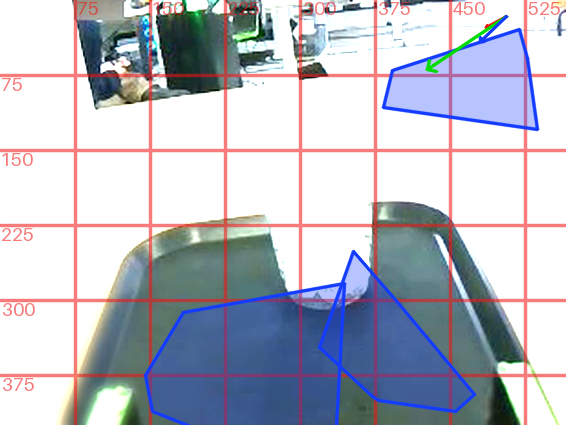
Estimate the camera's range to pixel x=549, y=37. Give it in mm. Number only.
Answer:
4512
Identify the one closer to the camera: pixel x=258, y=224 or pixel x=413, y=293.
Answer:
pixel x=413, y=293
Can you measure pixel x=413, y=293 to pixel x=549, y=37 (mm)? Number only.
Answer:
4678
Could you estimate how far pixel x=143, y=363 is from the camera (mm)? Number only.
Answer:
400
